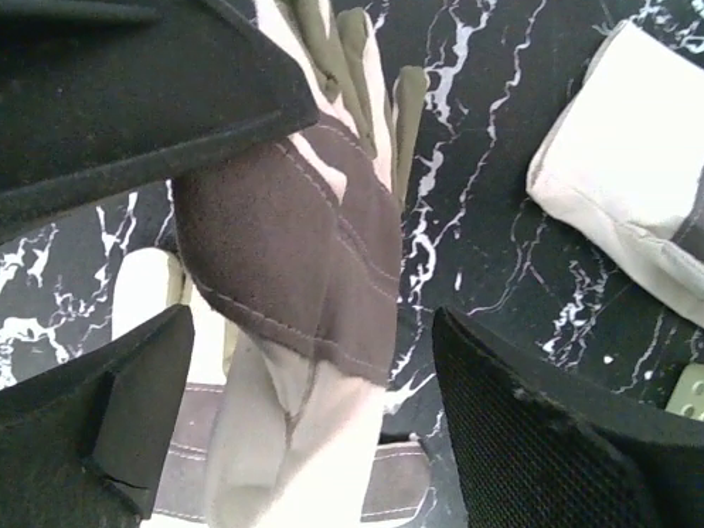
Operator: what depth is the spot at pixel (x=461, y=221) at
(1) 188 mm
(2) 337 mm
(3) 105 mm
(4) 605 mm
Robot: 2
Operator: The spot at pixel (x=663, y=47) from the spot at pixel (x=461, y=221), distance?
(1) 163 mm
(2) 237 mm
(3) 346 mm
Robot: 1
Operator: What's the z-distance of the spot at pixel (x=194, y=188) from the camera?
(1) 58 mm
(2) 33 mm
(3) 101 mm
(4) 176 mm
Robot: 3
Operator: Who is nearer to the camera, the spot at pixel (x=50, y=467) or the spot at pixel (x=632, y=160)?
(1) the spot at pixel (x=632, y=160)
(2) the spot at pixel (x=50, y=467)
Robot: 2
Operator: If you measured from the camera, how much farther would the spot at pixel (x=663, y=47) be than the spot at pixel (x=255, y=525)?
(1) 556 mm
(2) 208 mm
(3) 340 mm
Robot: 2
